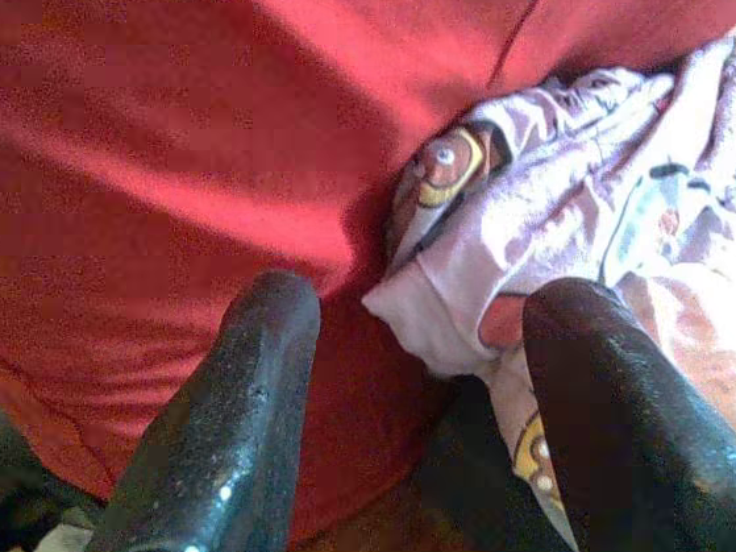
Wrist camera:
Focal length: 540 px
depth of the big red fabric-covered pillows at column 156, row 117 174 millimeters.
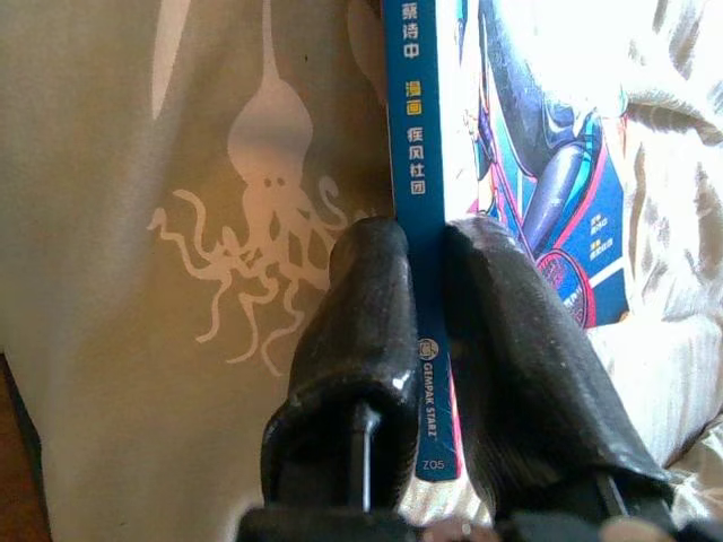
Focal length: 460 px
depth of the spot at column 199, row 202 107 millimeters.
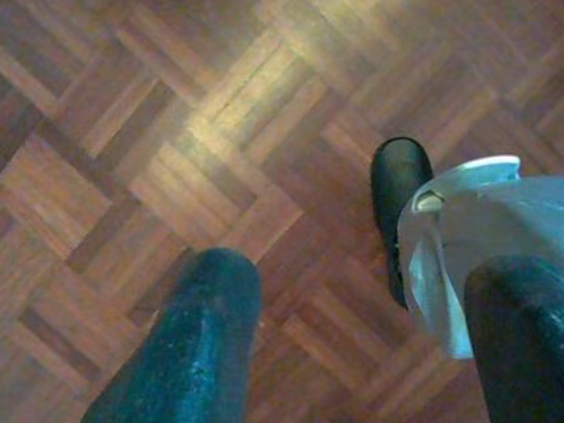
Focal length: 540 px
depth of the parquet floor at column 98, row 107 648 millimeters.
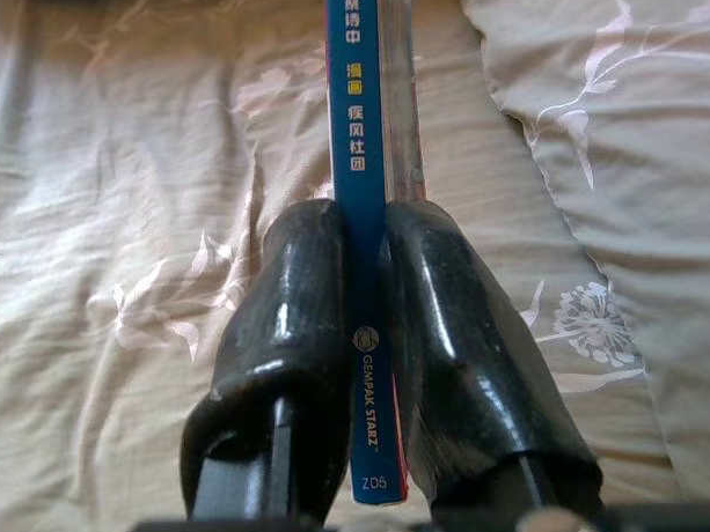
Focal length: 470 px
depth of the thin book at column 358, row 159 93 millimeters.
